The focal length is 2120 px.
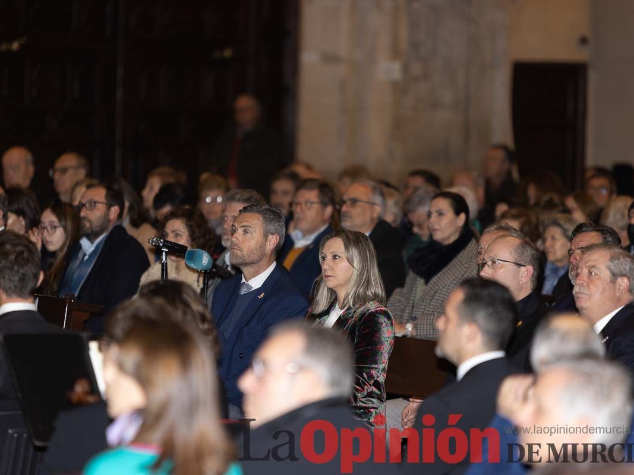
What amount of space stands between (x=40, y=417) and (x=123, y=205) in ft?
24.7

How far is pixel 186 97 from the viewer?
25.2 meters

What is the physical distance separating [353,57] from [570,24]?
4.38 meters

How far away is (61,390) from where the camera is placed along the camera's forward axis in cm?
845

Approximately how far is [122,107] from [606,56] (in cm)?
702

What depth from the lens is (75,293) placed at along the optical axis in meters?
14.9

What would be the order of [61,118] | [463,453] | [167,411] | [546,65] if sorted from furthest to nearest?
[546,65], [61,118], [463,453], [167,411]

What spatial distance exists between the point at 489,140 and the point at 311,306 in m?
14.2

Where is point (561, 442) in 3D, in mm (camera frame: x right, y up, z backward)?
(729, -611, -6323)

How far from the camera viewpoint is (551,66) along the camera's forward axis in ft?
93.1

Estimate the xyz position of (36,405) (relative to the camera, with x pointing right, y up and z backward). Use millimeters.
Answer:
(-1103, -663, -8320)

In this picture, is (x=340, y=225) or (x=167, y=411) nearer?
(x=167, y=411)

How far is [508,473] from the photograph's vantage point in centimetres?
666

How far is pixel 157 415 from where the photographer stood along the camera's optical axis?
18.2ft

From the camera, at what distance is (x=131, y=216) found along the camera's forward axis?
17.2m

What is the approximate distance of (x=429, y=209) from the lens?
50.9 feet

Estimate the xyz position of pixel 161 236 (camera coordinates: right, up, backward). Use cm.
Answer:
(-106, 1, -1447)

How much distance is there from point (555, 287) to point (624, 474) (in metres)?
9.40

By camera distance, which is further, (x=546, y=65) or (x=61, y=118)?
(x=546, y=65)

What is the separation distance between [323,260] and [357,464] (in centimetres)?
445

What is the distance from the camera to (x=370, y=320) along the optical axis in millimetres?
10534

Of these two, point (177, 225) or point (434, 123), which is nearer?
point (177, 225)

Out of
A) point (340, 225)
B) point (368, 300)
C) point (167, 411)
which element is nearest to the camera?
point (167, 411)
